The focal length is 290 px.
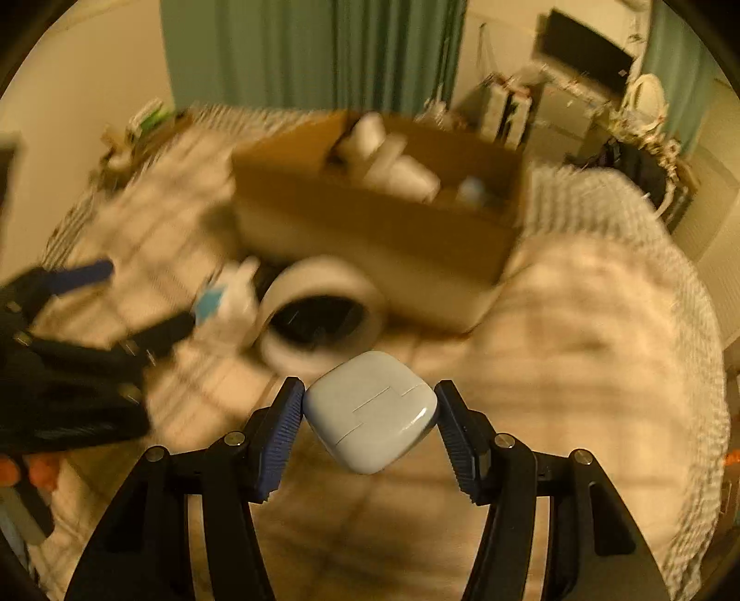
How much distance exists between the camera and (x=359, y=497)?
0.123 m

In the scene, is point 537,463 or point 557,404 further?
point 557,404

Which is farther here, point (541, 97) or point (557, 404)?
point (541, 97)

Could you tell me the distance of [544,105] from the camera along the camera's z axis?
45.93 inches

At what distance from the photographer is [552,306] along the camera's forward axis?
19.1 centimetres

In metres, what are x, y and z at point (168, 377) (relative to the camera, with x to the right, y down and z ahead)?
(-0.134, 0.044, 0.151)

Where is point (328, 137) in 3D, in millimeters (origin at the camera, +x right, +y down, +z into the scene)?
(-48, -199, 284)

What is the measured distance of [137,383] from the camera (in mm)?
79

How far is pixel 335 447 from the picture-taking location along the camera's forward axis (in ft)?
0.306

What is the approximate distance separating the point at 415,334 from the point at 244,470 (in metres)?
0.166

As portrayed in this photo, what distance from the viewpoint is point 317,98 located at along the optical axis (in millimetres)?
1583

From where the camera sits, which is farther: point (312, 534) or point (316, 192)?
point (316, 192)

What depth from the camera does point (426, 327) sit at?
21.1 centimetres

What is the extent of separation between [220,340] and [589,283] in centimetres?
30.5

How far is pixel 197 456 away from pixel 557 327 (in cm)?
22.4

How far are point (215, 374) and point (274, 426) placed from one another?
12.0 centimetres

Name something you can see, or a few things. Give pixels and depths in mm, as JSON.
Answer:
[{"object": "bear", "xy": [226, 300], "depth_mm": 165}, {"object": "white rounded case", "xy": [370, 409], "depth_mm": 100}, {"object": "box", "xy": [370, 217], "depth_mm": 162}, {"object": "tape roll", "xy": [319, 319], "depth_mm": 208}]

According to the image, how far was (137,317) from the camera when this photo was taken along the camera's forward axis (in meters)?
0.158
